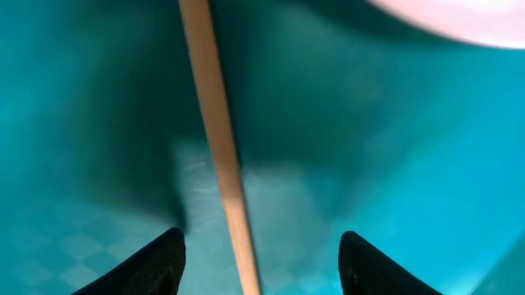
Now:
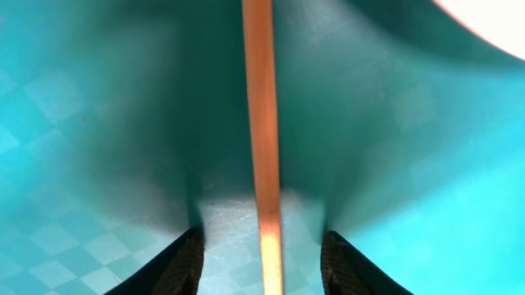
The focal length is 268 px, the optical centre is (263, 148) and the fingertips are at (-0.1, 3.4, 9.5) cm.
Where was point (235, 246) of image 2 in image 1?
[212, 228]
